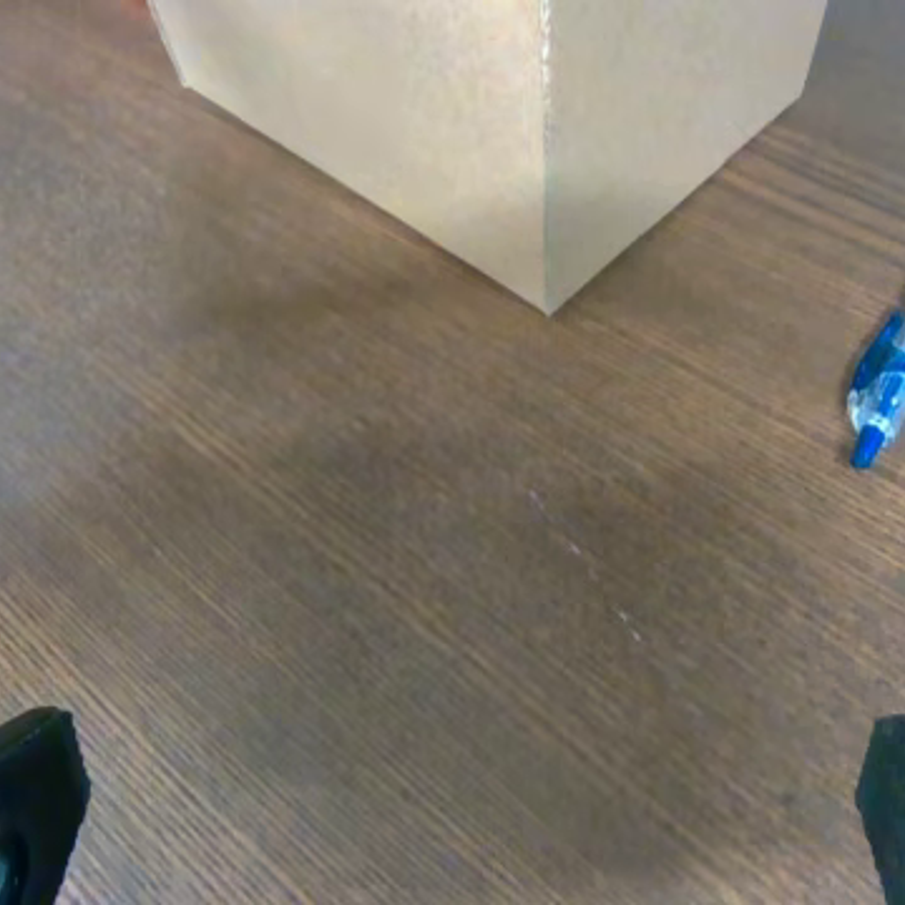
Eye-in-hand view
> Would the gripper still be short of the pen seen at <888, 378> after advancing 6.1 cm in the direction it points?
yes
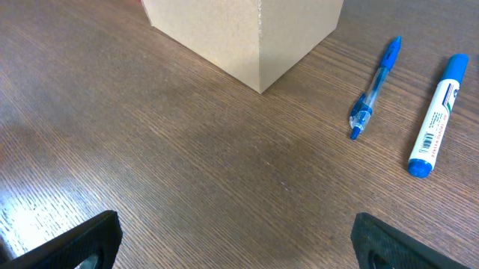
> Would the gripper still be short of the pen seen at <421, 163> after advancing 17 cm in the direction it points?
no
